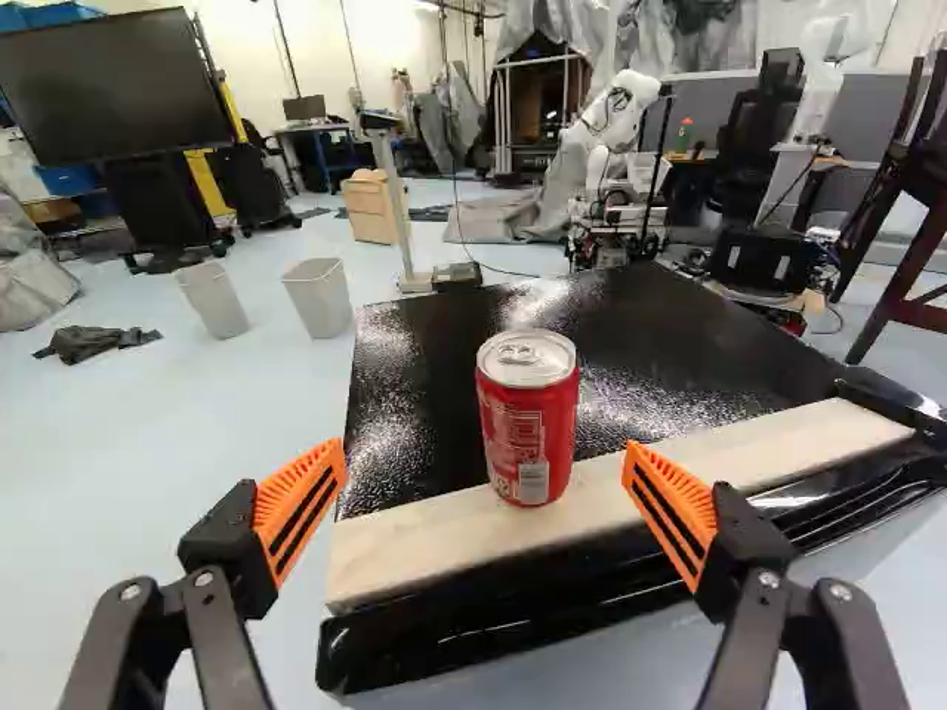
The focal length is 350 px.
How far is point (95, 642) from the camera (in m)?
0.083
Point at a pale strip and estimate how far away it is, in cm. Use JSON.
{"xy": [392, 550], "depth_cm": 21.8}
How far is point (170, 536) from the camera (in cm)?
108.5
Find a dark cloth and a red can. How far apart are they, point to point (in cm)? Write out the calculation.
Dark cloth: at (96, 339), depth: about 204.4 cm
Red can: at (527, 373), depth: about 17.8 cm
Gap across the image: about 234.5 cm
Depth gap = 204.4 - 17.8 = 186.6 cm
Total distance = sqrt(gap across the image^2 + depth gap^2) = sqrt(234.5^2 + 186.6^2) = 299.7 cm
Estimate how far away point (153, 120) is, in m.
2.527
